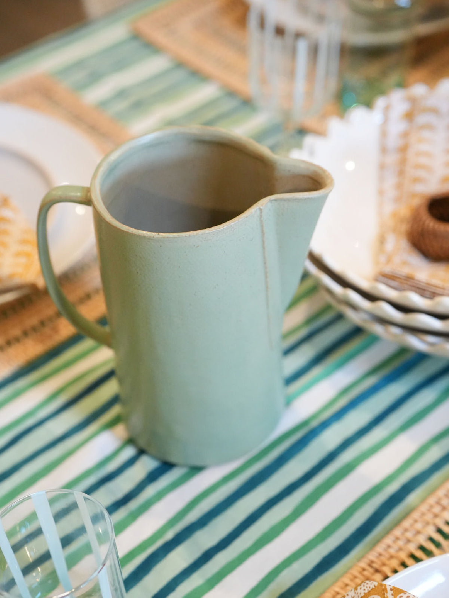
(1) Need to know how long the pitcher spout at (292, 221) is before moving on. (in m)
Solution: 0.094 metres
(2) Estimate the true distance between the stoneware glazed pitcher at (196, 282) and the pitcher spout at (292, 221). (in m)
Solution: 0.072 metres
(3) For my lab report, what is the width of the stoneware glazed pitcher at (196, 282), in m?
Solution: 0.158 metres
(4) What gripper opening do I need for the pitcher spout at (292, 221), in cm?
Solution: 3.3 centimetres
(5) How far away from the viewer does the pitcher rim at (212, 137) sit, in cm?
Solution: 64.8 centimetres
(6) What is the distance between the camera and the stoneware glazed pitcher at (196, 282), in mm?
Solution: 588 millimetres
